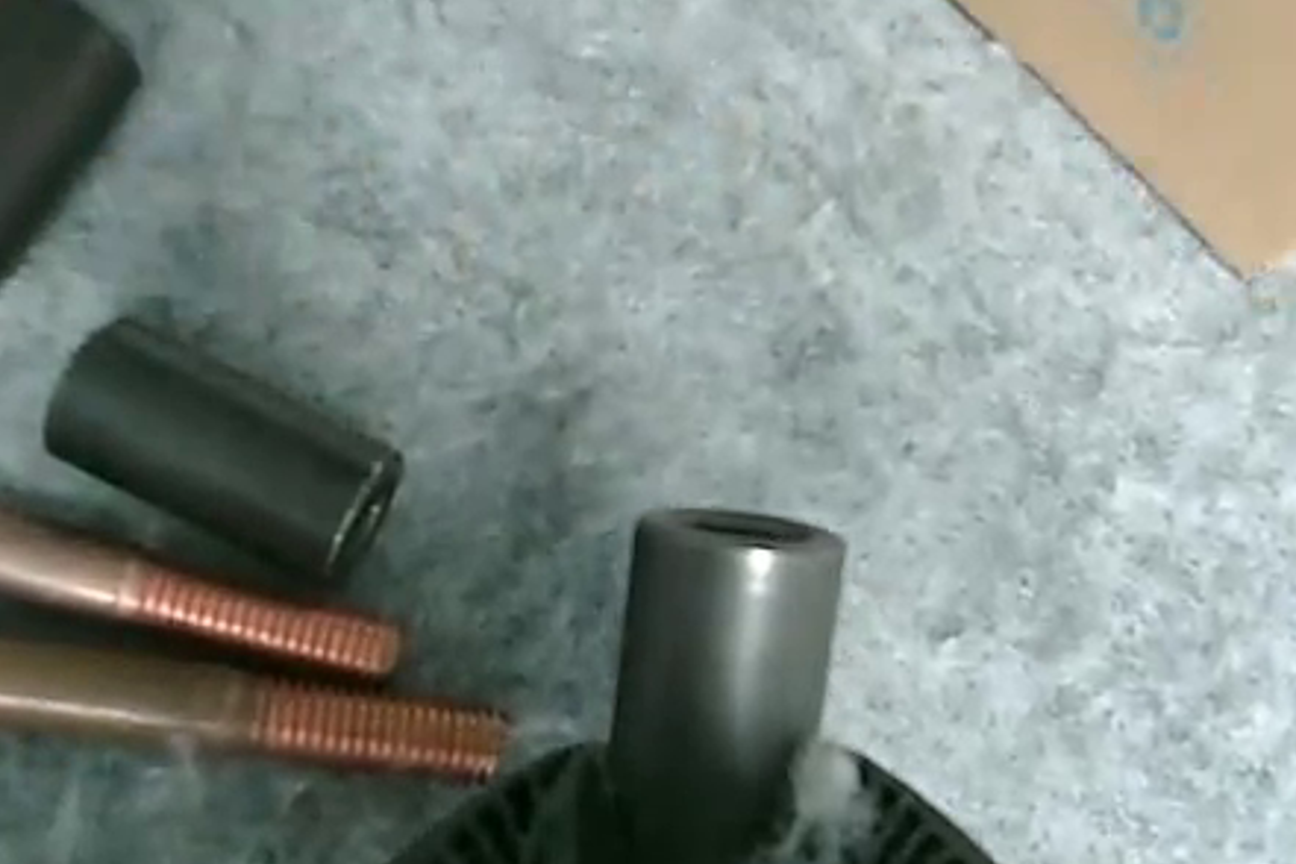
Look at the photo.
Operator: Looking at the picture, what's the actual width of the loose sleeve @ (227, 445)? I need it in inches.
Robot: around 0.7 inches
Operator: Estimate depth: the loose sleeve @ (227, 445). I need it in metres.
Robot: around 0.140 metres
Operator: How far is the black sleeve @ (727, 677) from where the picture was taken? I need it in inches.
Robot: around 4.4 inches
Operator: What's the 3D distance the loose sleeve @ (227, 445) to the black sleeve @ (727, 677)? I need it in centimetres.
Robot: around 6.4 centimetres
